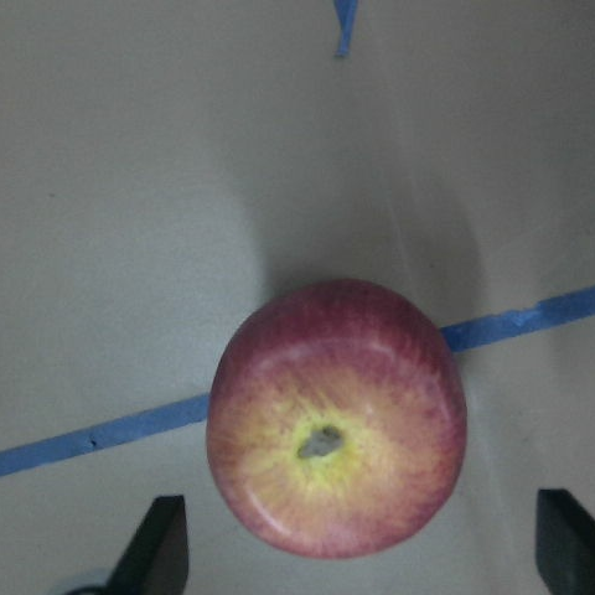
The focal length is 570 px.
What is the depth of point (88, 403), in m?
0.209
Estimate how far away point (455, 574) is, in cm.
21.7
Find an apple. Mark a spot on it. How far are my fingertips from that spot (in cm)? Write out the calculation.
Where the fingertips would meet: pixel (358, 509), depth ≈ 16.0 cm
Apple: pixel (335, 439), depth ≈ 14.0 cm
Ahead = object depth - fingertip depth = 14.0 - 16.0 = -2.0 cm
Right of the fingertips ≈ -0.7 cm
Down from the fingertips ≈ -2.4 cm
Distance = sqrt(ahead^2 + right^2 + down^2) = sqrt((-2.0)^2 + (-0.7)^2 + (-2.4)^2) = 3.2 cm
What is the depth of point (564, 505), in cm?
13.5
